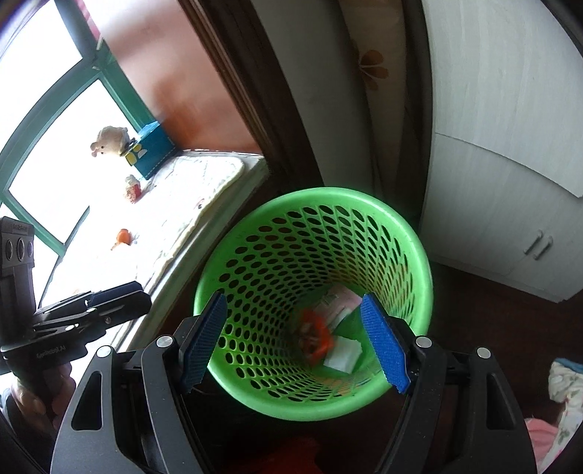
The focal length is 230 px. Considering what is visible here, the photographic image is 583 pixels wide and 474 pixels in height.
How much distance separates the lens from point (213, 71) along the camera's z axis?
21.0 centimetres

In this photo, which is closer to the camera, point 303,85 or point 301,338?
point 303,85

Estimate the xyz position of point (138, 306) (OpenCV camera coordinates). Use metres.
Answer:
(-0.116, 0.053, 0.139)

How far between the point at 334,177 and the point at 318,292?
24.8cm

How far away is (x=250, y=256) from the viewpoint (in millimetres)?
342

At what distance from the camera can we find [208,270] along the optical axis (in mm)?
286

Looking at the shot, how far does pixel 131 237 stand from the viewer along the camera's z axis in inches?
13.38

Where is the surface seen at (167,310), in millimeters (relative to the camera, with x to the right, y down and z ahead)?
(-164, 97, 258)

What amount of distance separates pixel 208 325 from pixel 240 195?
0.800ft

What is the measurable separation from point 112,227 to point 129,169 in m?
0.148

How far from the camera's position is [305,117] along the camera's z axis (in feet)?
1.120

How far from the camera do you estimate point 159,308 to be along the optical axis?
9.82 inches

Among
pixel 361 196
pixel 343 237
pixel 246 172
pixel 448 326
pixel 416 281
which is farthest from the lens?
pixel 448 326

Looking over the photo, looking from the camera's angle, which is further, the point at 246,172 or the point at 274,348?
the point at 274,348

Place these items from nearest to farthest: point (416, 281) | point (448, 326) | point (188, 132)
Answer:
point (416, 281), point (188, 132), point (448, 326)

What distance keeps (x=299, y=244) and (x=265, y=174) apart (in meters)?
0.122

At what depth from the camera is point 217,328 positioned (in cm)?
9.8

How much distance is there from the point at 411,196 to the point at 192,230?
0.665 m

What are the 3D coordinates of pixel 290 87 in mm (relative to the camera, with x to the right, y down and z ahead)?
(-2, -225, 290)

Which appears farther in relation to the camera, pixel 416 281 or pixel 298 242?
pixel 298 242

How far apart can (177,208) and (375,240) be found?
29.3cm

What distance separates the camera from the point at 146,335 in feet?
0.776

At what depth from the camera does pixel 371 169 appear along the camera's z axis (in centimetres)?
70.0
